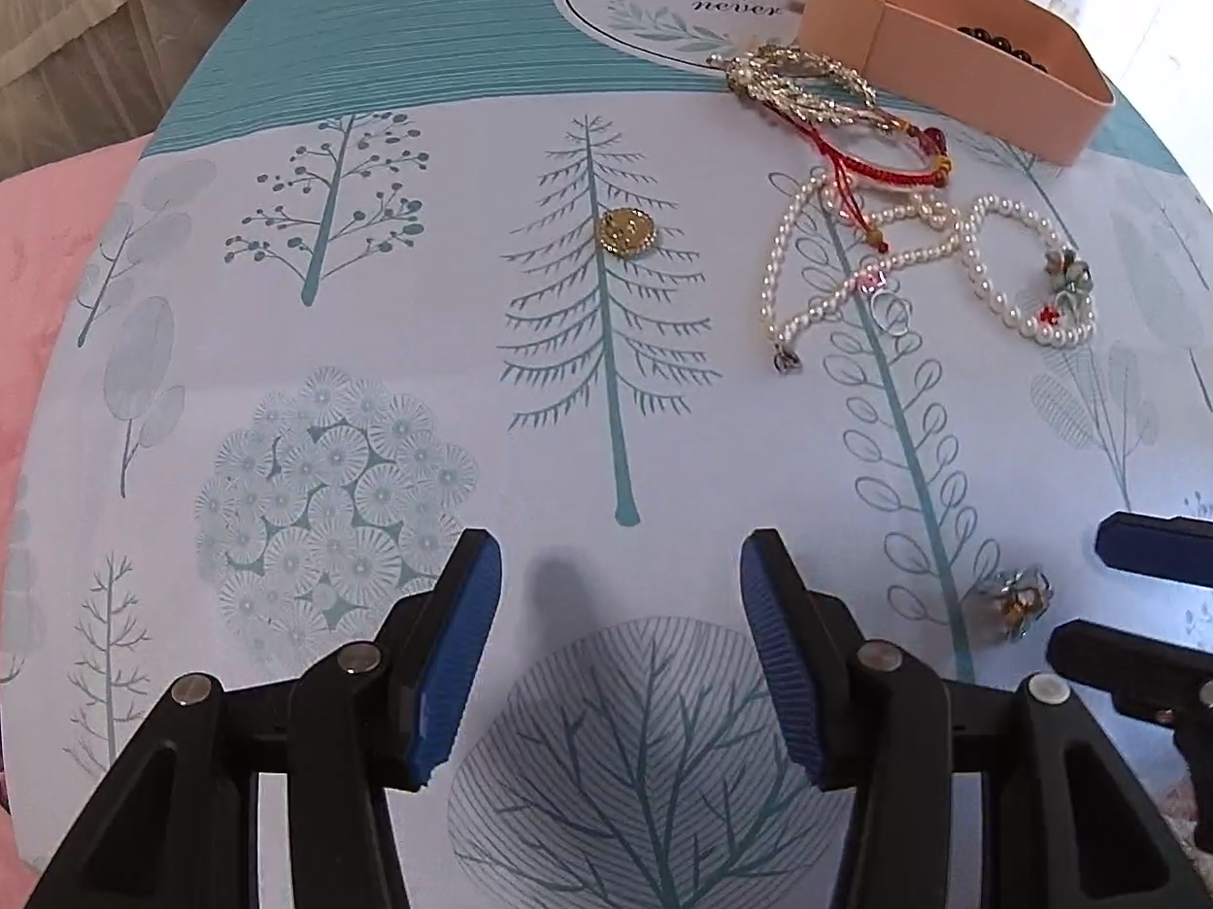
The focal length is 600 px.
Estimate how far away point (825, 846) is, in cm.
10.8
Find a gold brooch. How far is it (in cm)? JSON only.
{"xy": [627, 227], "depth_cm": 19.1}
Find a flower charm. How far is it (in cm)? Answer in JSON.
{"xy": [1069, 273], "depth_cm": 19.0}
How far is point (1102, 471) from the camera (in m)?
0.158
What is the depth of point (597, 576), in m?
0.143
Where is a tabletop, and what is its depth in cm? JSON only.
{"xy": [346, 90], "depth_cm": 23.9}
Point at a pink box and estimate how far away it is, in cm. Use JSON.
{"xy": [959, 59], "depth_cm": 21.9}
